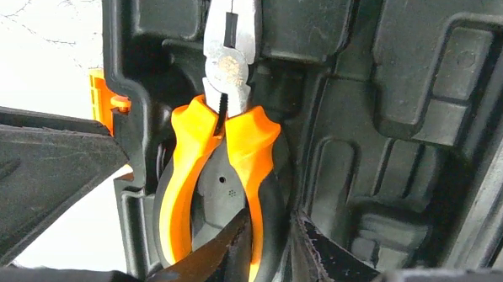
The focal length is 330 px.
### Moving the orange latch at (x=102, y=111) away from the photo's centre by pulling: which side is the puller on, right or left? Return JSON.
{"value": "left"}

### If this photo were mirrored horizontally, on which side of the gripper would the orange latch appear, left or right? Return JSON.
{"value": "right"}

